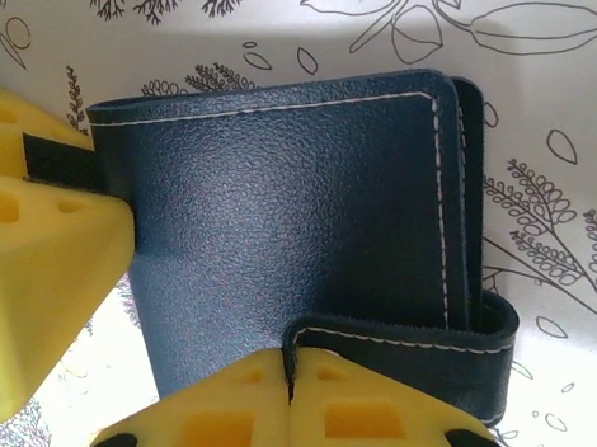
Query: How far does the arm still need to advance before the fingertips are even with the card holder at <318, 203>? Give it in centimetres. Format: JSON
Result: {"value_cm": 0.8}
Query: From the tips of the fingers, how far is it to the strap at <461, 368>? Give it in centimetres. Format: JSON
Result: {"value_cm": 3.1}
